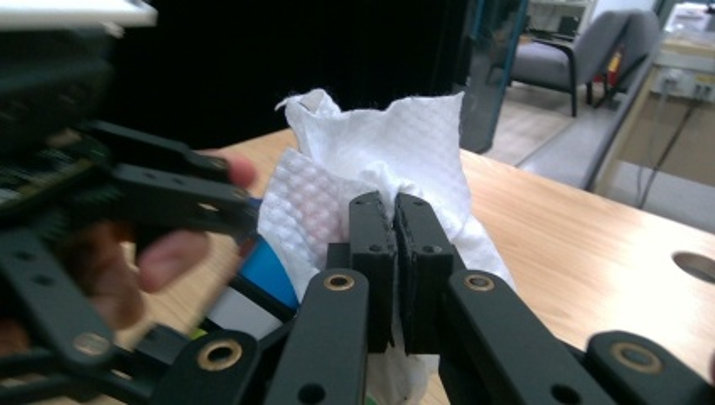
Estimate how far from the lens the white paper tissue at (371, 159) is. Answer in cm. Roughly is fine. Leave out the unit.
12

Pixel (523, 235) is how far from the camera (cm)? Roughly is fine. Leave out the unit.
39

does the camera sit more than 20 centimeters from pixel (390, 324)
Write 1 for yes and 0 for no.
0

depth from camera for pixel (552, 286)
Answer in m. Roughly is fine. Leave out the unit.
0.32

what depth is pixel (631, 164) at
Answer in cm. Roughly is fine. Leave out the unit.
143

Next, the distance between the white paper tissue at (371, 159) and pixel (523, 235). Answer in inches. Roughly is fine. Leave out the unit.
13

